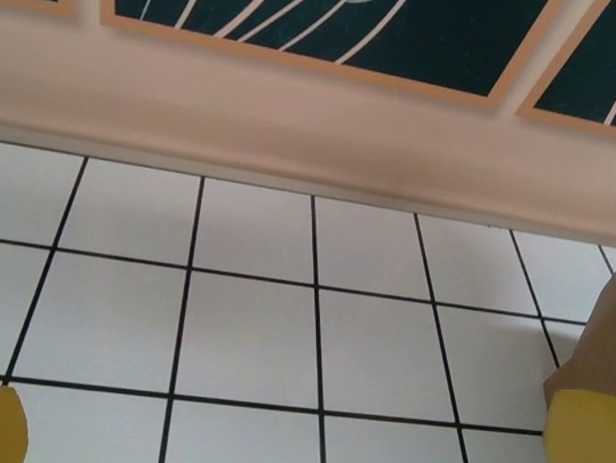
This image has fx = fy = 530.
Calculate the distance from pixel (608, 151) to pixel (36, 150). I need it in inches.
Roughly 20.0in

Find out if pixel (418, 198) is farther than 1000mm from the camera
Nope

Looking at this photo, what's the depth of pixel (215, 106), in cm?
Roughly 44.7cm

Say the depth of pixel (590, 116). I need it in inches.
Roughly 18.4in

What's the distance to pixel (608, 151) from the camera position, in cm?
Roughly 49.8cm

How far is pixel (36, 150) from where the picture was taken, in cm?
Roughly 42.7cm

